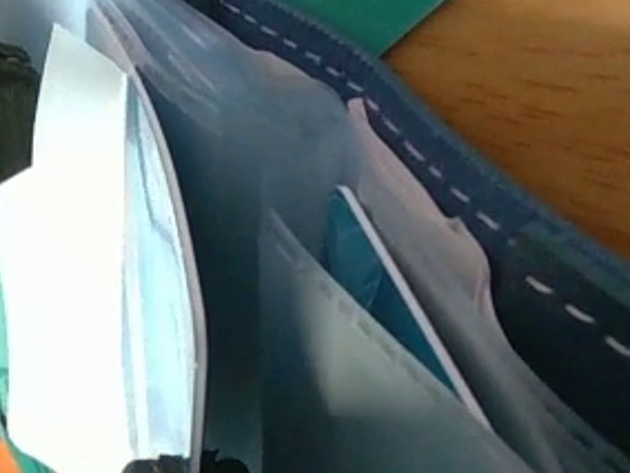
Q: distance from camera to pixel (147, 227)? Measure in cm. Roughly is fine.
A: Approximately 9 cm.
Q: Is pixel (566, 74) less than 2.7 cm away from where the picture was taken? Write 1 for yes and 0 for no.
A: 0
Q: distance from camera to pixel (25, 114)? Measure in cm. Roughly is fine.
A: Approximately 10 cm.
Q: Say the depth of pixel (183, 243). Measure in cm. Roughly is fine.
A: Approximately 8 cm.
